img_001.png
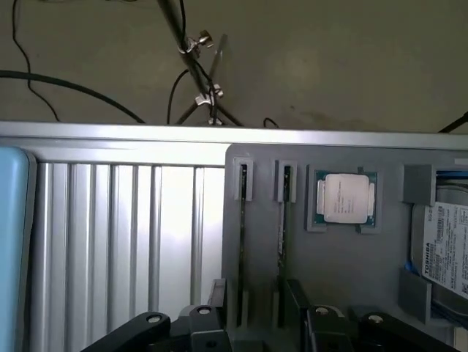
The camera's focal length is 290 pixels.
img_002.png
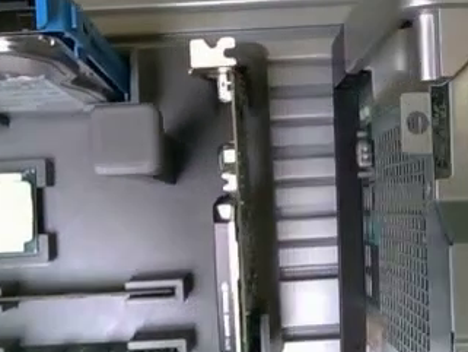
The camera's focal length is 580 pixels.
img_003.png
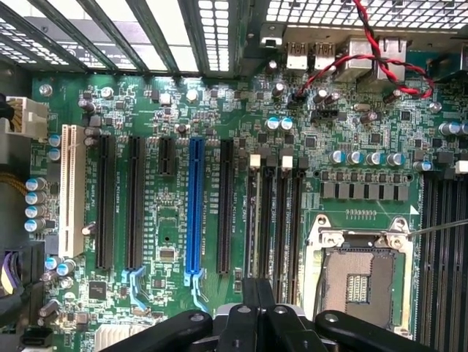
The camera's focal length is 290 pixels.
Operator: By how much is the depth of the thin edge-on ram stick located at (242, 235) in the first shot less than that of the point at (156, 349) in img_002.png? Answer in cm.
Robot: 9.0
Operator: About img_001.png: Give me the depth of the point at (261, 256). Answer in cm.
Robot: 25.9
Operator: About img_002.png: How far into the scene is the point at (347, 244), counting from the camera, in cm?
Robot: 35.9
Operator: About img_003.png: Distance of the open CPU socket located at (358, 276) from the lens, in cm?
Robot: 20.2
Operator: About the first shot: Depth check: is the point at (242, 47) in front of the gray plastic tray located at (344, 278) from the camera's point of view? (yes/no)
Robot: no
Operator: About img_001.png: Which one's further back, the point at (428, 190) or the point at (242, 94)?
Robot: point at (242, 94)
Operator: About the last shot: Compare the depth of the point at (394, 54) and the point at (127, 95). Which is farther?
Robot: point at (127, 95)
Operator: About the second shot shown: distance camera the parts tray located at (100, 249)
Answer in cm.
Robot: 37.0
